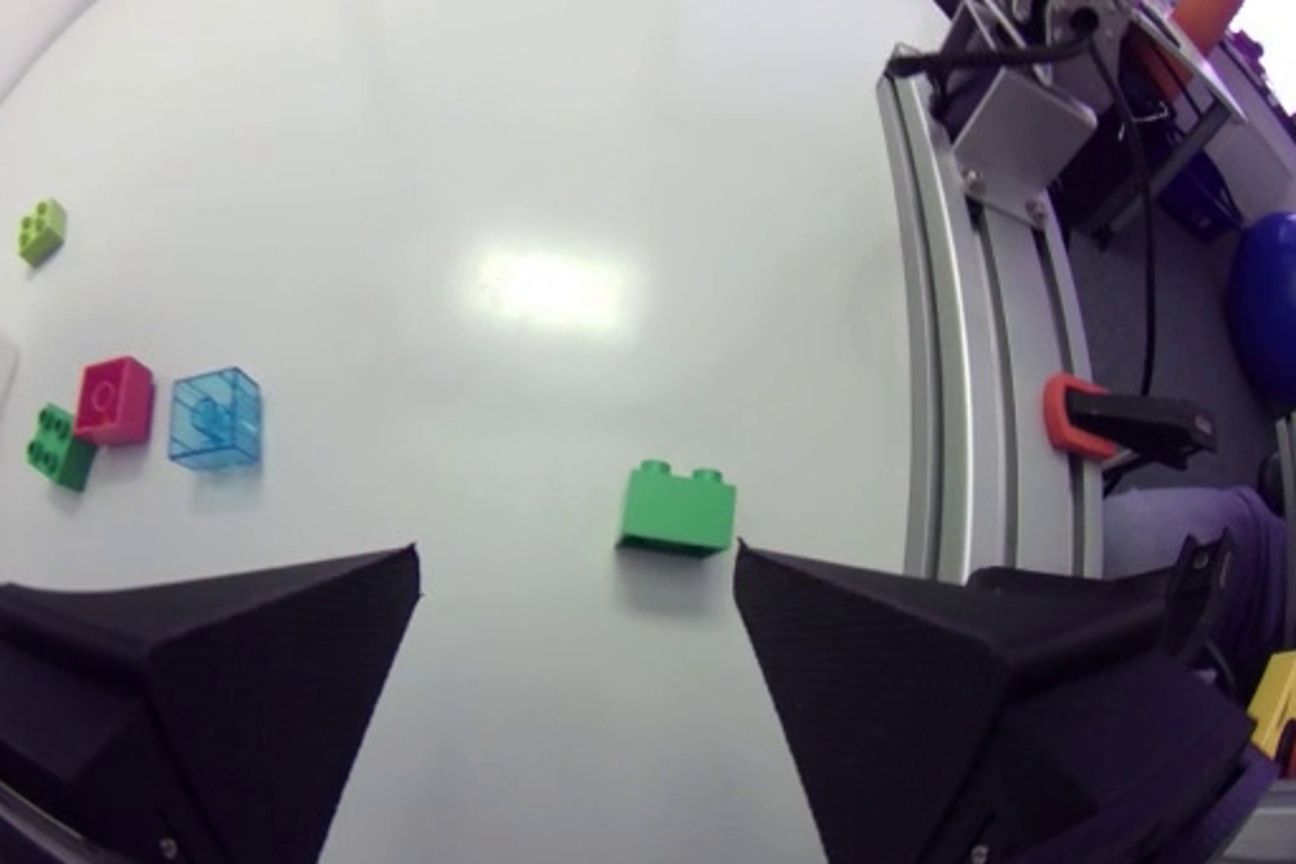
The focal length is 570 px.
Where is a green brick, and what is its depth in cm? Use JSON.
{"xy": [680, 506], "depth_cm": 15.9}
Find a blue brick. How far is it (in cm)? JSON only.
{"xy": [213, 395], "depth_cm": 18.2}
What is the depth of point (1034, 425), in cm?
15.8
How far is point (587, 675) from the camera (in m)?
0.172
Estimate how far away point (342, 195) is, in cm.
23.6
